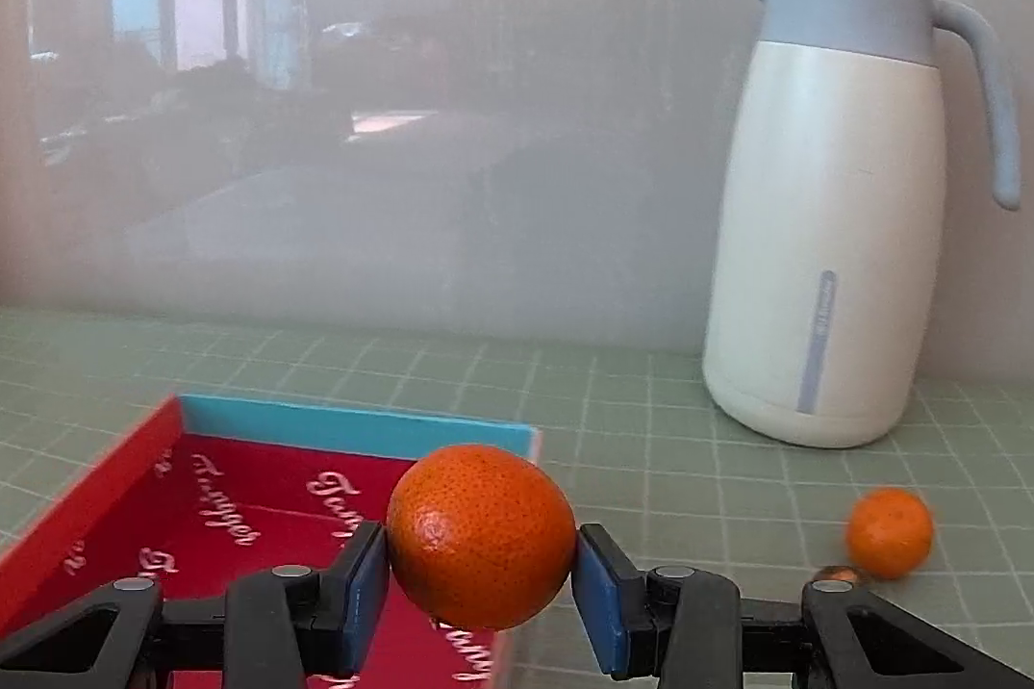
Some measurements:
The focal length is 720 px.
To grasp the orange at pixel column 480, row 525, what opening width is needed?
The orange at pixel column 480, row 525: about 3.5 centimetres.
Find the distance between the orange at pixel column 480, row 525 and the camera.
That's 12.6 centimetres.
